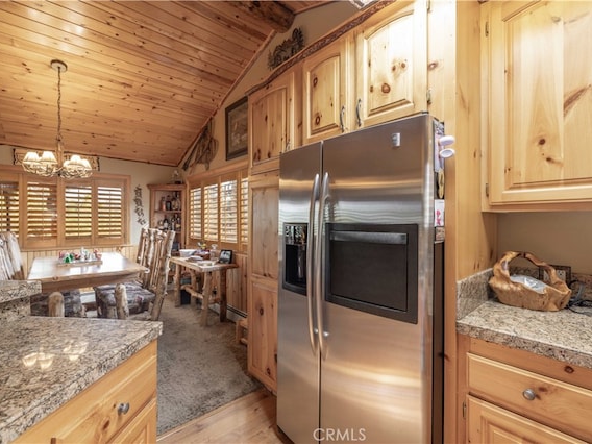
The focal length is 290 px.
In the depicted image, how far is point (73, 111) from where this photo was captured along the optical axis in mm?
3822

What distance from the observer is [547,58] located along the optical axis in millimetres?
1271

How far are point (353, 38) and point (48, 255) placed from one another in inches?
205

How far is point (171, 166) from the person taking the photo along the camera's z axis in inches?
219

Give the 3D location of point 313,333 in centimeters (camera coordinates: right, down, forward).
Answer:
(9, 56, 147)

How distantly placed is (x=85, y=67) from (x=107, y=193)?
2.29 meters

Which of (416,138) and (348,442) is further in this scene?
(348,442)

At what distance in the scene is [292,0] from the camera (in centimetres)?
276

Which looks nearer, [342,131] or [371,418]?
[371,418]

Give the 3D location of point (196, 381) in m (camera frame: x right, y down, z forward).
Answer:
(-0.81, 1.30, 2.35)

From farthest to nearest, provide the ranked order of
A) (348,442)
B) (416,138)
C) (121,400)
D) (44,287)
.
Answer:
1. (44,287)
2. (348,442)
3. (416,138)
4. (121,400)

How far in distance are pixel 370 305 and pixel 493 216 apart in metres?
0.94

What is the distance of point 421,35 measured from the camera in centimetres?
127

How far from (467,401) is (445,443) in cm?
23

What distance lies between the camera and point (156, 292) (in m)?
2.85

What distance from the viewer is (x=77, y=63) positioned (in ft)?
10.3

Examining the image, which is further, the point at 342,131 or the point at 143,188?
the point at 143,188

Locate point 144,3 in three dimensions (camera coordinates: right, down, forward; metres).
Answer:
(-1.43, -2.06, 2.73)

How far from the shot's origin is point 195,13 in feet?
9.58

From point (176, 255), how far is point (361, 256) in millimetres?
4290

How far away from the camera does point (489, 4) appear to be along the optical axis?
4.60 feet

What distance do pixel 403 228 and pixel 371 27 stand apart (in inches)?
41.2

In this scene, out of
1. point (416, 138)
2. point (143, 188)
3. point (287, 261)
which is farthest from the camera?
point (143, 188)
